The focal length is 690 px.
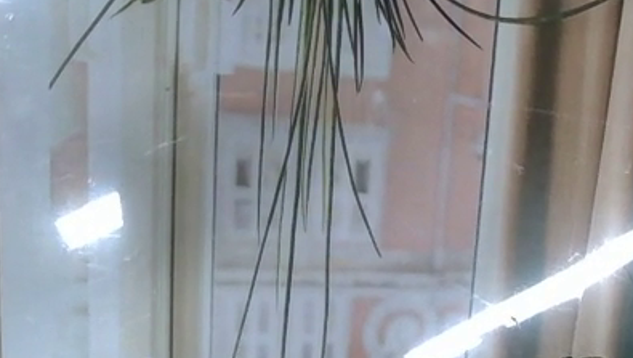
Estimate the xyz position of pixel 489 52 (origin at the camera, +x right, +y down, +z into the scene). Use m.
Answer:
(0.064, -0.047, 0.255)

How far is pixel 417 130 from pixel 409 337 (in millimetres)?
79

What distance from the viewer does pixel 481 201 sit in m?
0.259

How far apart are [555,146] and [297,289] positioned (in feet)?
0.370

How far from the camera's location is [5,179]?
0.242 m

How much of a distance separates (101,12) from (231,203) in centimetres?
7.4

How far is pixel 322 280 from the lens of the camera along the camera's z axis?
0.836 feet

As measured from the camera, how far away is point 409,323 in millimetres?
259

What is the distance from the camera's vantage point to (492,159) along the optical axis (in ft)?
0.848

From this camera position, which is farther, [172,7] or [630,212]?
[630,212]

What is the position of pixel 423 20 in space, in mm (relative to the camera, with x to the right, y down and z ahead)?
(39, -56, 252)

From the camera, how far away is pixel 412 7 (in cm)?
25.1

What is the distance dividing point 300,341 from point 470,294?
0.068m

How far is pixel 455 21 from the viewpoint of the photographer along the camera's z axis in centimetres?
25.3

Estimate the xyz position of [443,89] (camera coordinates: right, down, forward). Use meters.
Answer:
(0.047, -0.033, 0.254)

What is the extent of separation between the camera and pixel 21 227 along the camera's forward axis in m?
0.243

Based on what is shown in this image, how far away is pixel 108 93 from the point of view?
244mm

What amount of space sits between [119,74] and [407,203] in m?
0.109

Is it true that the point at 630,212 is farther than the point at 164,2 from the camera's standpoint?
Yes

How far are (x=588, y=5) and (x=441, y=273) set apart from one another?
0.116 m
